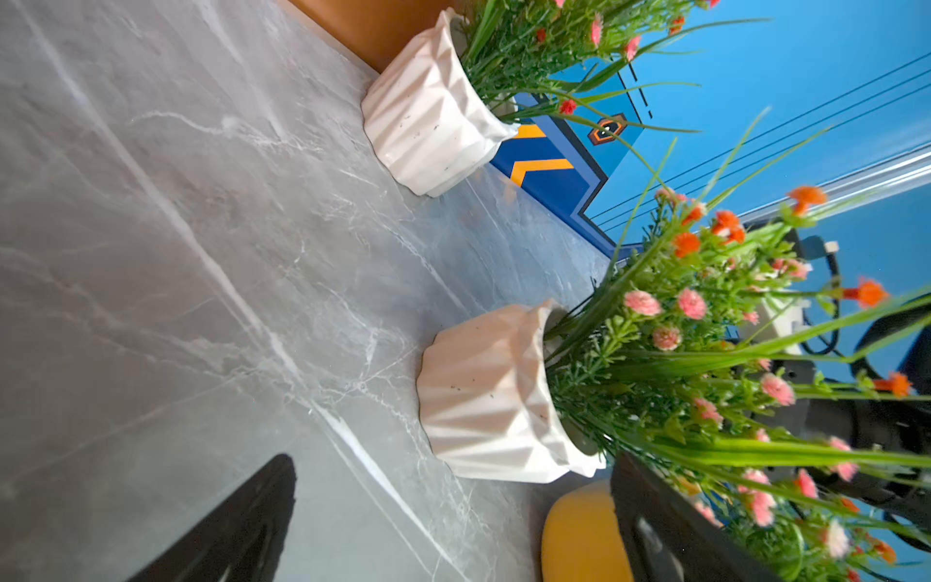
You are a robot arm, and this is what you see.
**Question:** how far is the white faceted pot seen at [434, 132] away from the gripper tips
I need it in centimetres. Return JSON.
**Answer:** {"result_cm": 18.2}

